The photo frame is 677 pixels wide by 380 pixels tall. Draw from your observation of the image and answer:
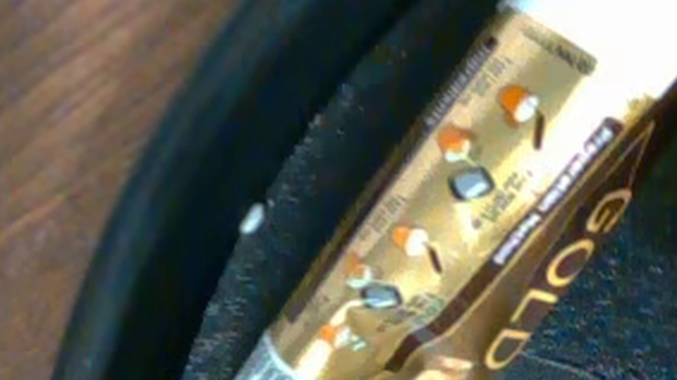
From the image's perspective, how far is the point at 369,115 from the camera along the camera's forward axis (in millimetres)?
133

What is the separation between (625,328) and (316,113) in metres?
0.062

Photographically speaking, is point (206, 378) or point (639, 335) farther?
point (206, 378)

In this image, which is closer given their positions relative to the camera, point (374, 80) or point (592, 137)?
point (592, 137)

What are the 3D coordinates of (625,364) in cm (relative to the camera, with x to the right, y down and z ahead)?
(4.6, 2.8, 12.5)

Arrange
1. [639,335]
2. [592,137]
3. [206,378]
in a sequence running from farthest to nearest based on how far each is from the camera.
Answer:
[206,378] → [639,335] → [592,137]

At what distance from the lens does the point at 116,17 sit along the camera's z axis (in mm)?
153

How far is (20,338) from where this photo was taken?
0.167m

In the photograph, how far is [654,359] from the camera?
12.3 centimetres

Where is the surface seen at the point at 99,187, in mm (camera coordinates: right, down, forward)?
(-49, -1, 157)

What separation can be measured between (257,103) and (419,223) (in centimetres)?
4.3

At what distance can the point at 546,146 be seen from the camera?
8.9 centimetres

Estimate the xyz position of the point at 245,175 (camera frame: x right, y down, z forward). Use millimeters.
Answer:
(-16, -3, 134)

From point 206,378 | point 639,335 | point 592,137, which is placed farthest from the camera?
point 206,378

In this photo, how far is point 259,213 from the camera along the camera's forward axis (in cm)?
14.1

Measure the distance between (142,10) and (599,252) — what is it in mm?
96

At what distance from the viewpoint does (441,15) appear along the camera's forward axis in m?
0.128

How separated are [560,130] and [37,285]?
4.73 inches

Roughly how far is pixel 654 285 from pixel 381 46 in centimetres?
5.8

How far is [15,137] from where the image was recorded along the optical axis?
0.163 metres

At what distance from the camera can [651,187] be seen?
12.1cm
